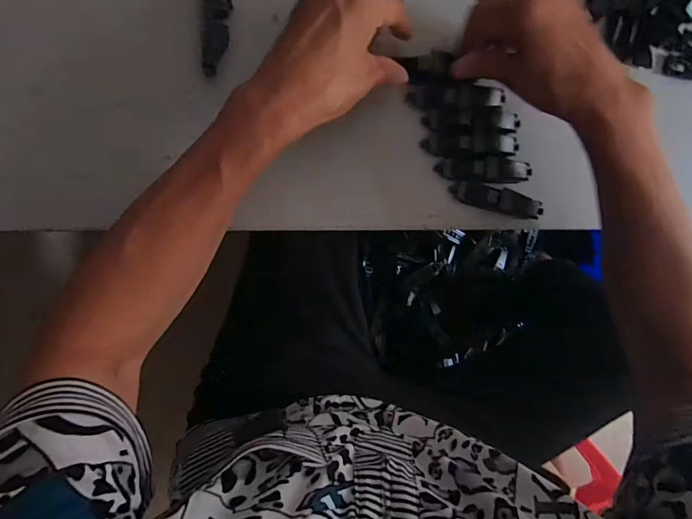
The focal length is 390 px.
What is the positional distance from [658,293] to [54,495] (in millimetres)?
361

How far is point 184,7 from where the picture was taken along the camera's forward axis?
31.8 cm

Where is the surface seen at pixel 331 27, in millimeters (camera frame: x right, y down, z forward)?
(-7, -139, 230)

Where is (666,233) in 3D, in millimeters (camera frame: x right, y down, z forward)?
(220, -18, 238)

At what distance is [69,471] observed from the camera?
0.195m

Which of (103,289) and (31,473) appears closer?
(31,473)

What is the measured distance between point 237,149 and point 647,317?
0.988 ft

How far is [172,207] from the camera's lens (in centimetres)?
24.9

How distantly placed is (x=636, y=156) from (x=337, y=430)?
286mm

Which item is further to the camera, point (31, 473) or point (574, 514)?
point (574, 514)

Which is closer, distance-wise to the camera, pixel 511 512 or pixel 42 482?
pixel 42 482

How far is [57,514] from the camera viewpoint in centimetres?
18.4

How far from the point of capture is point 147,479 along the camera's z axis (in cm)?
24.8

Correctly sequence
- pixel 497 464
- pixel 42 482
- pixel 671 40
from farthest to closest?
pixel 671 40
pixel 497 464
pixel 42 482

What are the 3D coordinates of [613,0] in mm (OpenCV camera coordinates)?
(236, -228, 307)

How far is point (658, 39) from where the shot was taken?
1.000 feet

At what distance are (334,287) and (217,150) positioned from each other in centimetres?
24.8

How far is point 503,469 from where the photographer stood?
0.886 ft

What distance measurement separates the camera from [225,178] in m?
0.242

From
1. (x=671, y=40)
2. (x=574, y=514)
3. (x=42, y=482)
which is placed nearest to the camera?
(x=42, y=482)

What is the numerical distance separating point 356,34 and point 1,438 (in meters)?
0.283

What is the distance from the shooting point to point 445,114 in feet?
1.013

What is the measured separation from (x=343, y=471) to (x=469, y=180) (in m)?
0.237
